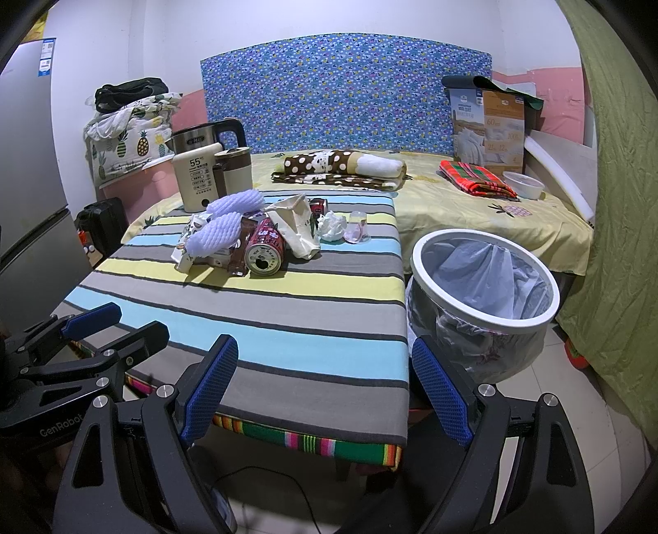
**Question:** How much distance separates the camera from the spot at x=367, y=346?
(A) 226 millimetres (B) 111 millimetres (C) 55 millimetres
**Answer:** A

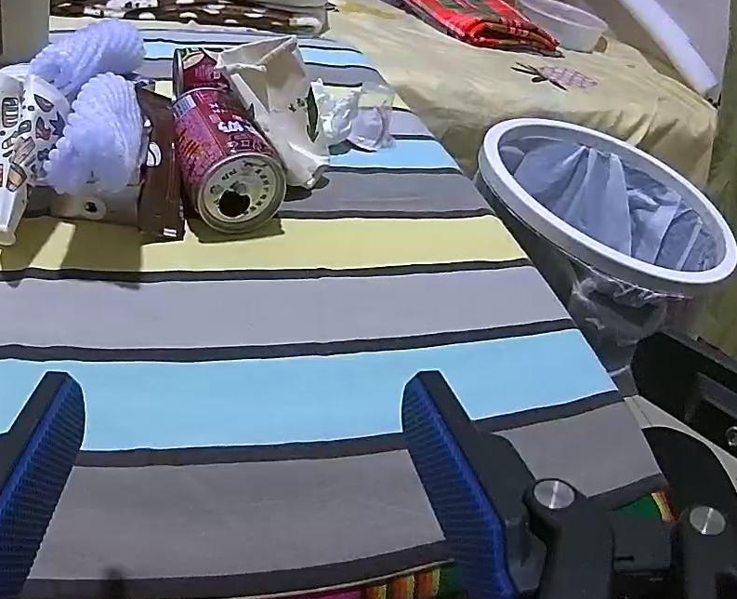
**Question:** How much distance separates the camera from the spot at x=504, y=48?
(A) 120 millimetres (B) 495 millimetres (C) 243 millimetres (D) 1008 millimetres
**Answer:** D

